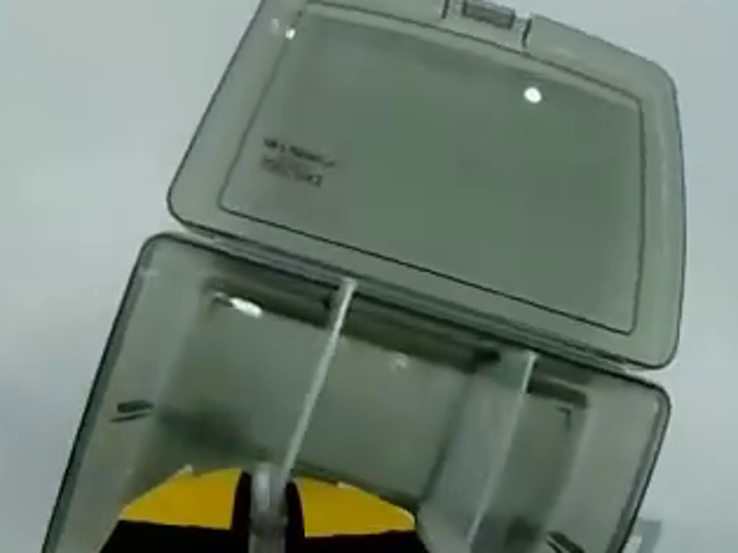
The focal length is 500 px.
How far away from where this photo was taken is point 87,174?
6.95 inches

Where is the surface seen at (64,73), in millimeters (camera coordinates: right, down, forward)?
(-139, -96, 185)

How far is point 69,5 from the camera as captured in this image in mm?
193

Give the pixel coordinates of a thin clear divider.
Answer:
(312,376)

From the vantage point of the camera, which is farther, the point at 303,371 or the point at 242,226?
the point at 303,371

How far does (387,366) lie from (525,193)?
7.3cm

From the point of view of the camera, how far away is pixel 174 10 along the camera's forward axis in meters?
0.19

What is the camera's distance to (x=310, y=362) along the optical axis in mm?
166

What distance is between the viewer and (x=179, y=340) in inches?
6.47

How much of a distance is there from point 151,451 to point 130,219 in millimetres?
89

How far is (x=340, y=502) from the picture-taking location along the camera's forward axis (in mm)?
98

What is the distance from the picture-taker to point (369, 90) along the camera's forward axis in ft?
0.52

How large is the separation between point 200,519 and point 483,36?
0.567 ft

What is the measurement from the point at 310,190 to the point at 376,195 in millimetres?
20

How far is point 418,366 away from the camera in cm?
16.7

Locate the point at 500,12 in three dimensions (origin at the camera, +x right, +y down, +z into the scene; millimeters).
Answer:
(53, -95, 162)

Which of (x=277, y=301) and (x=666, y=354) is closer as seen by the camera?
(x=666, y=354)

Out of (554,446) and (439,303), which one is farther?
(554,446)
